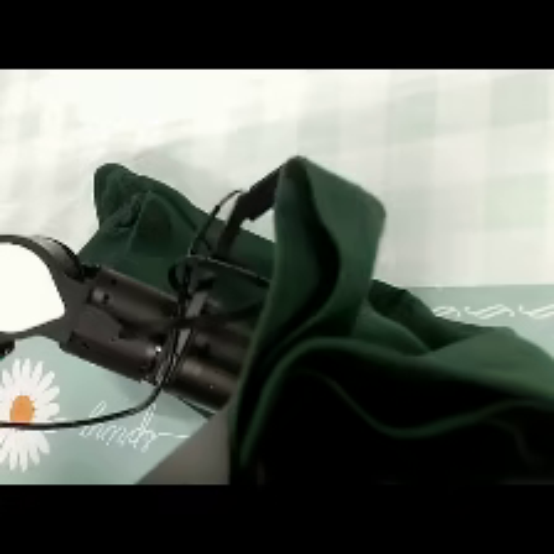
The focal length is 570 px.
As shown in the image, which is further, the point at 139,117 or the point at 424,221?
the point at 139,117

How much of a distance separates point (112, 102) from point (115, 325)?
1.225 feet

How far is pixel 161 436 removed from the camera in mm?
522

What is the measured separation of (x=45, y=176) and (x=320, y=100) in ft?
1.12

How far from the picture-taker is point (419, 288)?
42.4cm

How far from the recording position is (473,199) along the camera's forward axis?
1.354ft

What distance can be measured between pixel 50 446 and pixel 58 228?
0.782ft

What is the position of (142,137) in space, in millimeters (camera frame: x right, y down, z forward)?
(-102, -177, 589)

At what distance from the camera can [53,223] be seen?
642 millimetres

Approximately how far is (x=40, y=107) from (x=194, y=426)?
1.432ft

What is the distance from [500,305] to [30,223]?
1.679 feet

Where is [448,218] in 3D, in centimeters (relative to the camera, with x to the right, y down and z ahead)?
(15.4, -6.6, 42.0)

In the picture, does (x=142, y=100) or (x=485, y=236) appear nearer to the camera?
(x=485, y=236)

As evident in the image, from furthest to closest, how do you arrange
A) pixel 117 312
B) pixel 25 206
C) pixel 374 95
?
pixel 25 206, pixel 374 95, pixel 117 312

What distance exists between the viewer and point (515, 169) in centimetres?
40.1

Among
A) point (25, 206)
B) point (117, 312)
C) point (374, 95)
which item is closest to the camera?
point (117, 312)

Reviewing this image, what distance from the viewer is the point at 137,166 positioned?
1.925 ft

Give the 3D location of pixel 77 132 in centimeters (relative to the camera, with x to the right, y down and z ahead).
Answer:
(-18.4, -19.8, 64.1)

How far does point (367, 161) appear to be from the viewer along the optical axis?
0.46 metres

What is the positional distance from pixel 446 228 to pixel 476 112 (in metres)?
0.09

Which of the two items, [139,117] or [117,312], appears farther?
[139,117]

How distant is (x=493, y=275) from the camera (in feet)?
1.31

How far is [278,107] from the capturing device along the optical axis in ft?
1.67
